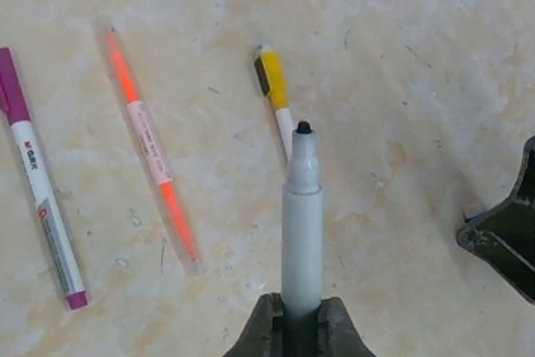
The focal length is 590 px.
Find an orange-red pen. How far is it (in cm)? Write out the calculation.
Pixel: (140, 122)
Endpoints: (107, 30), (193, 262)
Size in pixels = √((193 - 107)² + (262 - 30)²) = 247 px
Real size ≈ 14.0 cm
Depth = focal length · real size / size in pixels = 590 · 14.0 / 247 = 33.4 cm
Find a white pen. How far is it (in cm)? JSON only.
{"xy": [302, 210], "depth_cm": 12.3}
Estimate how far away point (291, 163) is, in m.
0.121
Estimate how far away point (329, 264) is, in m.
0.359
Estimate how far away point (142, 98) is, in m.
0.334
